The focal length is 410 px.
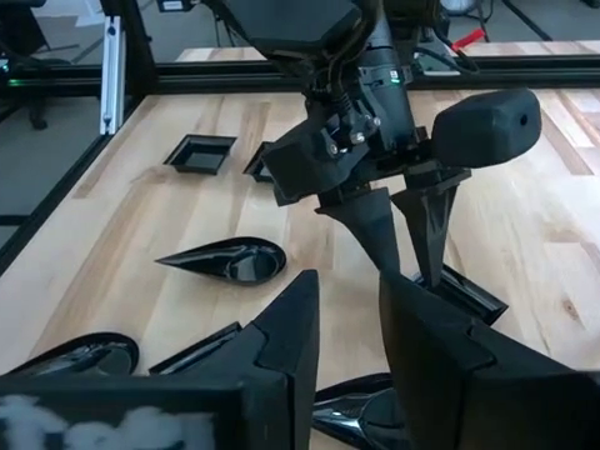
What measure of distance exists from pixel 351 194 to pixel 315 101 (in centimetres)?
6.7

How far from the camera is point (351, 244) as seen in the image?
346mm

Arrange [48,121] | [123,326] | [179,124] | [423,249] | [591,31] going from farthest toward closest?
[591,31] → [48,121] → [179,124] → [123,326] → [423,249]

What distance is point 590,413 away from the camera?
36 millimetres

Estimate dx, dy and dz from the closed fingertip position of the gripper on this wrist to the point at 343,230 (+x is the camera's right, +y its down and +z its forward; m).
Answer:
(0.022, -0.013, 0.251)

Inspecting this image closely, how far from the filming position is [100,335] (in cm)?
28.4

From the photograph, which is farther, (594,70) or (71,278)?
(594,70)

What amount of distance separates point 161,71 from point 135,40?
67mm

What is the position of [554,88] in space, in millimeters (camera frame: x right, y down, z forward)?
(349, -188, 538)

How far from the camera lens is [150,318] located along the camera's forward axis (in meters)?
0.30

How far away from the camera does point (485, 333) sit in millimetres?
69

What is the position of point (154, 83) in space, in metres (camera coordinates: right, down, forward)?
(-0.206, -0.201, 0.585)

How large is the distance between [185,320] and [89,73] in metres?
0.49

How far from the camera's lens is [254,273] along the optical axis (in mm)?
320

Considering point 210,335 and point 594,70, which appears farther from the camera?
point 594,70

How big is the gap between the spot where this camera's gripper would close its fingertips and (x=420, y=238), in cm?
16.2

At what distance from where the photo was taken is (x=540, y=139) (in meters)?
0.45

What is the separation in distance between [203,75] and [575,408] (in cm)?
62.9

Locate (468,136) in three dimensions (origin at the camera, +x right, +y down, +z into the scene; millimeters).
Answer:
(85, -44, 200)

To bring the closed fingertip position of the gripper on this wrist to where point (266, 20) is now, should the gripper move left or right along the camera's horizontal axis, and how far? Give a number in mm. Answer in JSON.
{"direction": "left", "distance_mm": 31}

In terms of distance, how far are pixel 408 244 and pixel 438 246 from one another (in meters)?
0.08

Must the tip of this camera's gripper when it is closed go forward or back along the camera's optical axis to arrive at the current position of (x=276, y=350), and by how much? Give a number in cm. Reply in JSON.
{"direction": "back", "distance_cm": 4.4}

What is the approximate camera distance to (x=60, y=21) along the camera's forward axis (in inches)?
133.16

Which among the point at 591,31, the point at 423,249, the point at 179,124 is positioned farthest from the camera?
the point at 591,31

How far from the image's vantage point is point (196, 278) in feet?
1.08

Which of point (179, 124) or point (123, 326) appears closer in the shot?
point (123, 326)

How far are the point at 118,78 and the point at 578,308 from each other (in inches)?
21.89
